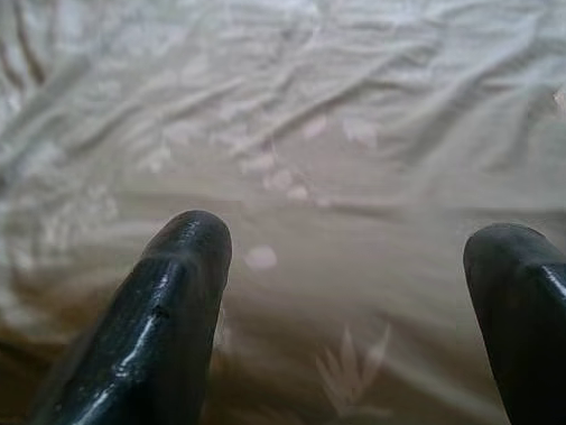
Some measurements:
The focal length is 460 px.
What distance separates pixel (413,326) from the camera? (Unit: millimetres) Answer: 280 mm
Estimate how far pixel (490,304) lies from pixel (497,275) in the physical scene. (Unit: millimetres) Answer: 7 mm
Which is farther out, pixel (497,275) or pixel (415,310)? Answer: pixel (415,310)
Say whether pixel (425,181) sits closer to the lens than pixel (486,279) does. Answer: no
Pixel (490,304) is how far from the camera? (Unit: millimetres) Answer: 87 mm
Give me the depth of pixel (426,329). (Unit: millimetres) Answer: 278 mm
